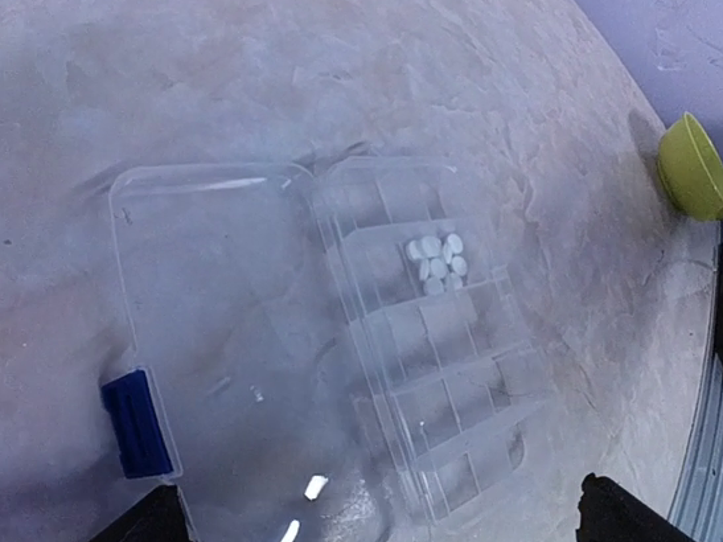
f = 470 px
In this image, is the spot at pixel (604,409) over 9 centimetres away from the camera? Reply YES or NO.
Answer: YES
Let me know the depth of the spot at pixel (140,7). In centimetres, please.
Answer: The camera is 14.9 centimetres from the spot at pixel (140,7).
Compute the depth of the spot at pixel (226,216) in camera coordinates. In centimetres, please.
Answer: Its depth is about 14.2 centimetres.
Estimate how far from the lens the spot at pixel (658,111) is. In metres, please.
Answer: That's 0.521 metres.
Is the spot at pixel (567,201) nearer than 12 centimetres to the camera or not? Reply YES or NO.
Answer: NO
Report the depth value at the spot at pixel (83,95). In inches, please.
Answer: It's about 5.0 inches away.
